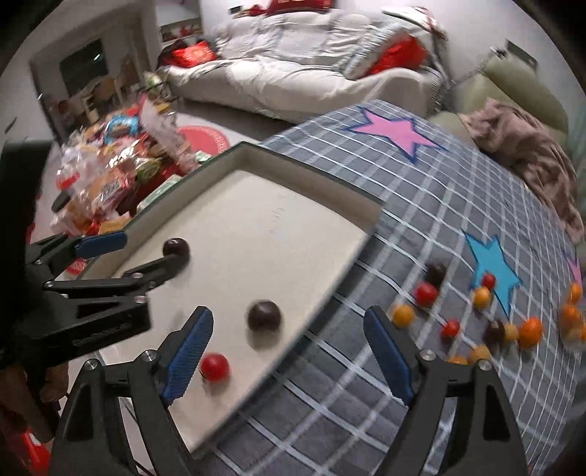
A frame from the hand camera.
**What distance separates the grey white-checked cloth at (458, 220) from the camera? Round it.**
24 centimeters

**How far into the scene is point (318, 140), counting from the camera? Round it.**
35 centimeters

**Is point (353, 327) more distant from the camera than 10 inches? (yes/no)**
no

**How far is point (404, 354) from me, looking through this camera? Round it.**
7 centimeters

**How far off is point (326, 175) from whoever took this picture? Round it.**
24 centimeters

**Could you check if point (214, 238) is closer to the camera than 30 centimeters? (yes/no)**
yes

